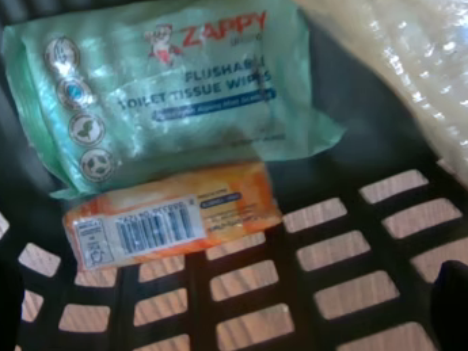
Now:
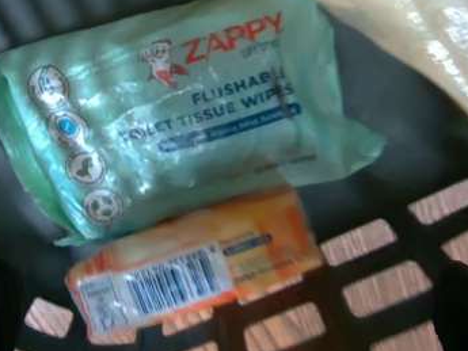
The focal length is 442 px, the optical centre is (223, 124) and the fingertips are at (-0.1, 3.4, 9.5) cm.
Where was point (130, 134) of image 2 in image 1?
[129, 103]
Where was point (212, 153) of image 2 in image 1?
[197, 126]
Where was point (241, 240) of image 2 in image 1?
[215, 195]
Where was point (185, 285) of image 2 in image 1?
[165, 230]
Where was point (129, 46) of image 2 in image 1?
[135, 27]
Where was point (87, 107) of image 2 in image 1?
[93, 76]
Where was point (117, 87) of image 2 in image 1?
[122, 61]
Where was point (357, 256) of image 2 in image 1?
[312, 226]
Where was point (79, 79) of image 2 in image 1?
[90, 51]
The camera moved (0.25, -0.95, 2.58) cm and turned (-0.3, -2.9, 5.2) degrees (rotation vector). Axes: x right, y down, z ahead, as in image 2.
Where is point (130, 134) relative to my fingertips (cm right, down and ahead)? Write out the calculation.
Same point in image 1: (129, 103)
Lens distortion: small
Corrected for the turn = (129, 103) rotated by (0.3, 2.9, -5.2) degrees = (151, 108)
Disparity in y = 108 − 134 = -26 px
Pixels from centre = 108 − 124 = -16 px
Depth = (focal length × move down − pixels from centre × move ahead) ÷ disparity = (442 × (-0.95) − (-16) × 2.58) ÷ (-26) = (-419.9 − (-41.28)) ÷ (-26) = -378.62 ÷ (-26) = 14.6 cm
Right of the camera = (x − centre x) × depth ÷ focal length = (130 − 223) × 14.6 ÷ 442 = -3.1 cm
Down from the camera = (y − centre y) × depth ÷ focal length = (134 − 124) × 14.6 ÷ 442 = 0.3 cm
From the fingertips = (right, down, depth) − fingertips = (-3.1, 0.3, 14.6) − (-0.1, 3.4, 9.5) = (-3.0, -3.1, 5.1) cm
Is that point where the fingertips would close? no
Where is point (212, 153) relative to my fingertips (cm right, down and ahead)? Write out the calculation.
Same point in image 1: (197, 126)
Lens distortion: small
Corrected for the turn = (197, 126) rotated by (0.3, 2.9, -5.2) degrees = (220, 125)
Disparity in y = 125 − 153 = -28 px
Pixels from centre = 125 − 124 = 1 px
Depth = (focal length × move down − pixels from centre × move ahead) ÷ disparity = (442 × (-0.95) − 1 × 2.58) ÷ (-28) = (-419.9 − 2.58) ÷ (-28) = -422.48 ÷ (-28) = 15.1 cm
Right of the camera = (x − centre x) × depth ÷ focal length = (212 − 223) × 15.1 ÷ 442 = -0.4 cm
Down from the camera = (y − centre y) × depth ÷ focal length = (153 − 124) × 15.1 ÷ 442 = 1.0 cm
From the fingertips = (right, down, depth) − fingertips = (-0.4, 1.0, 15.1) − (-0.1, 3.4, 9.5) = (-0.3, -2.4, 5.6) cm
Is that point where the fingertips would close? no
